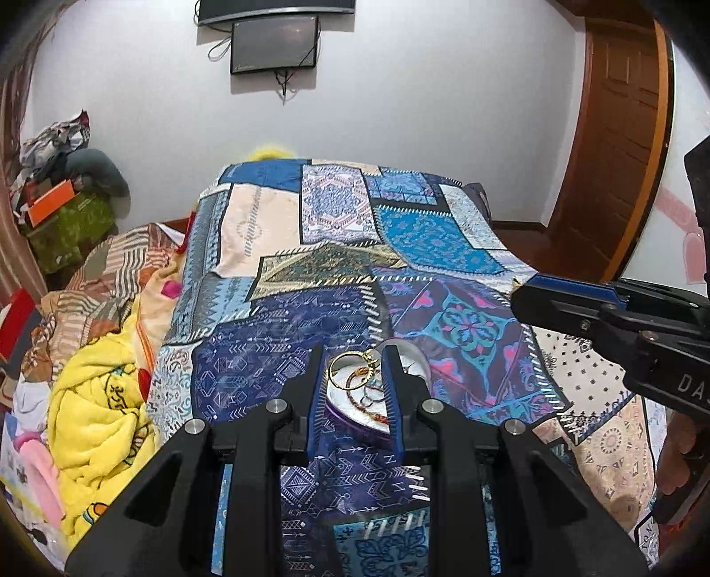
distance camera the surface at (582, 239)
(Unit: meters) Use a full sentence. Along the camera's viewing axis, the surface at (582, 239) is 1.452 meters out.
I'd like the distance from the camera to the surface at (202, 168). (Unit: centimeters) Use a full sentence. From the lens, the surface at (202, 168) is about 116.5 centimeters away.
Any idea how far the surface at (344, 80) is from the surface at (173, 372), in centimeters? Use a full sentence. The vector from the surface at (344, 80) to the surface at (173, 372) has a length of 137.6 centimeters.
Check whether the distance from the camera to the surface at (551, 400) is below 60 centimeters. yes
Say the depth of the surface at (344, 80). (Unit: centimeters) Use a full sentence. The surface at (344, 80) appears at a camera distance of 105.3 centimeters.
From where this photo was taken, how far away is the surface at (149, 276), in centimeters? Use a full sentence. Relative to the camera, the surface at (149, 276) sits at a depth of 63.3 centimeters.
